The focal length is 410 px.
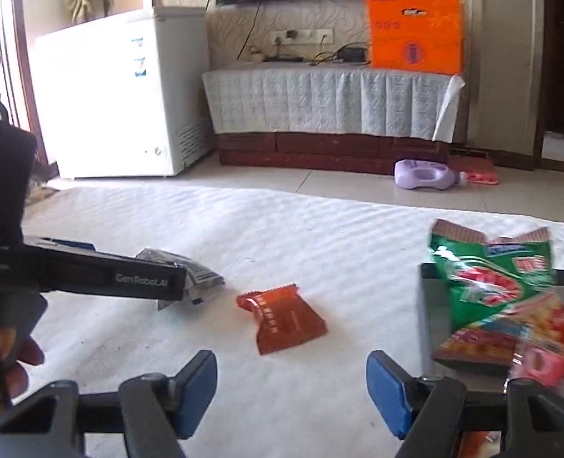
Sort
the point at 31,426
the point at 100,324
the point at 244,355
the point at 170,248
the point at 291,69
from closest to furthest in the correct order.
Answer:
the point at 31,426
the point at 244,355
the point at 100,324
the point at 170,248
the point at 291,69

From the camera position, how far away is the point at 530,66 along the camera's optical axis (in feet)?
5.850

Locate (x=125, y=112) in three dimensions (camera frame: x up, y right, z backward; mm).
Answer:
(599, -791, -1936)

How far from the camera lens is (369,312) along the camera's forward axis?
13.26 inches

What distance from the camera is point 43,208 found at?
61.8cm

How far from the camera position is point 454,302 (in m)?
0.270

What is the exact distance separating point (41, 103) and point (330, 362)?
246.7 cm

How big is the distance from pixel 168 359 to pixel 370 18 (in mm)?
1742

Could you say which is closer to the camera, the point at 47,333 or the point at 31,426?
the point at 31,426

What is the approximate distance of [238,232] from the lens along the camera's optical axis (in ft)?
1.571

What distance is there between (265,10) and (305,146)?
2.882 ft

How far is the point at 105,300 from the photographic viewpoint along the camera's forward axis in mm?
374

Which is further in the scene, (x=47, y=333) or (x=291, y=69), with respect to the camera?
(x=291, y=69)

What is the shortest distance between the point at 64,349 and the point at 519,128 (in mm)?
2318

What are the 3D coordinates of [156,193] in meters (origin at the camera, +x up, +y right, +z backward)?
(0.057, -0.194, -0.618)

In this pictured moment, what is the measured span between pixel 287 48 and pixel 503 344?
2257 mm

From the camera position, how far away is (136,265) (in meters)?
0.220

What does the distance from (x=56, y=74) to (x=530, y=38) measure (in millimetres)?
2564

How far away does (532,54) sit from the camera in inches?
68.80

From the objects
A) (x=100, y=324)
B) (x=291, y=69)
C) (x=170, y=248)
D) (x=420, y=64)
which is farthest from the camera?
(x=291, y=69)

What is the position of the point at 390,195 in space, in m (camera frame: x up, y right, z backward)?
(0.148, 0.466, -1.728)

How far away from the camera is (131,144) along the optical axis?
201.1 cm

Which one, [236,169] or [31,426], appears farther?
[236,169]
